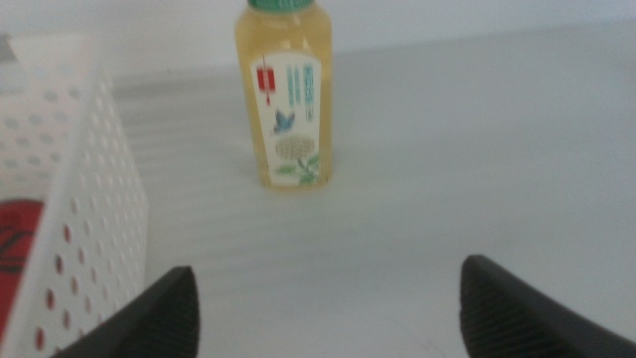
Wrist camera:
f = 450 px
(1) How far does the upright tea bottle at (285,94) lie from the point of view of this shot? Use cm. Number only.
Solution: 27.9
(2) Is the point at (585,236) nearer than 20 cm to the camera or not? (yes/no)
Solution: no
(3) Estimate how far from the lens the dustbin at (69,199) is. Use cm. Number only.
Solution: 18.4
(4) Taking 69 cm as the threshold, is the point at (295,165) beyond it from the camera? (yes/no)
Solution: no
